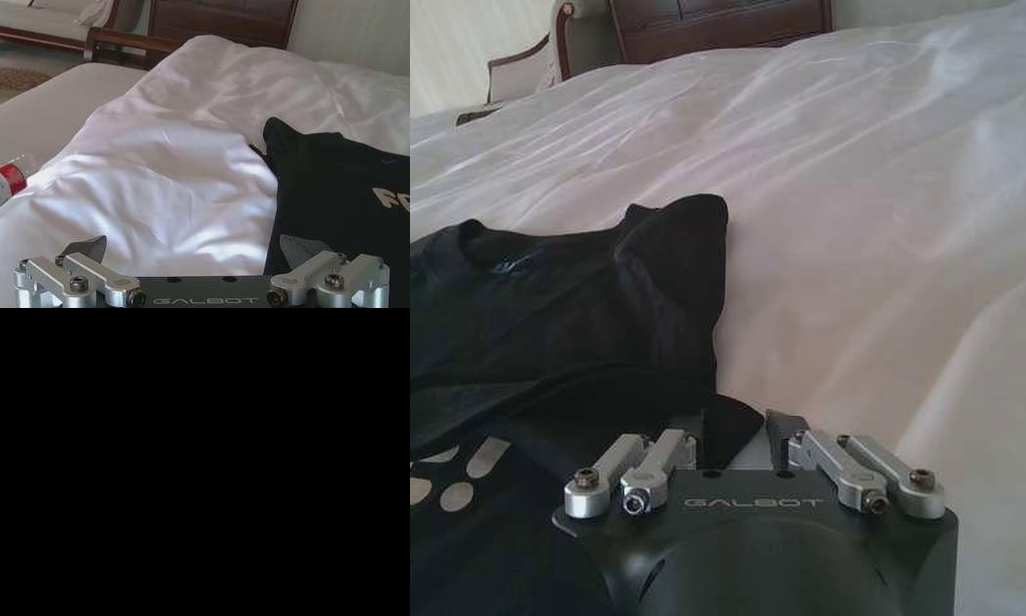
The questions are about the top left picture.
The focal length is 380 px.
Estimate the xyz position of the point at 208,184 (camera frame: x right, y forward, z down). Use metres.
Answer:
(0.004, 0.488, 0.038)

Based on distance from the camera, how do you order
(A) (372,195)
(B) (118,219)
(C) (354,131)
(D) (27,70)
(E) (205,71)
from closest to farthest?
(B) (118,219) → (A) (372,195) → (C) (354,131) → (E) (205,71) → (D) (27,70)

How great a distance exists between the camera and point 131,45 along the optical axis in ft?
5.84

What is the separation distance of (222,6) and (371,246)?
9.521ft

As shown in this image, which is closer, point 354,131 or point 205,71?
point 354,131

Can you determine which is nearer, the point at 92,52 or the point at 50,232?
the point at 50,232

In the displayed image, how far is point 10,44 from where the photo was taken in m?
3.58

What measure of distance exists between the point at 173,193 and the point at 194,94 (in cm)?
46.0

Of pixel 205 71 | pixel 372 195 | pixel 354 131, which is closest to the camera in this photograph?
pixel 372 195

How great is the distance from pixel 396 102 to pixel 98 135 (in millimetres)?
955

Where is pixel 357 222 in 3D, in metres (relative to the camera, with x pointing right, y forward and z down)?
(0.185, 0.484, 0.085)

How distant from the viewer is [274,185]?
20.30 inches

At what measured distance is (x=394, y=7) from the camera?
3.40 meters

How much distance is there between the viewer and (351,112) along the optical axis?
95.8cm

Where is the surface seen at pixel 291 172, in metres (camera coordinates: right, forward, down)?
(0.119, 0.548, 0.026)

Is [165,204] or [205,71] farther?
[205,71]

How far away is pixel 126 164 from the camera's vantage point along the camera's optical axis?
444mm

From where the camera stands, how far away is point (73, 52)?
352.6cm

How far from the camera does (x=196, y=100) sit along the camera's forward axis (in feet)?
2.74

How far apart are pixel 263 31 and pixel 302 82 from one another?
2.11 meters

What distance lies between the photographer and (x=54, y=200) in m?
0.37

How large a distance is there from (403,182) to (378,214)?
14.7cm

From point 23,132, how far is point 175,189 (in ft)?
2.17
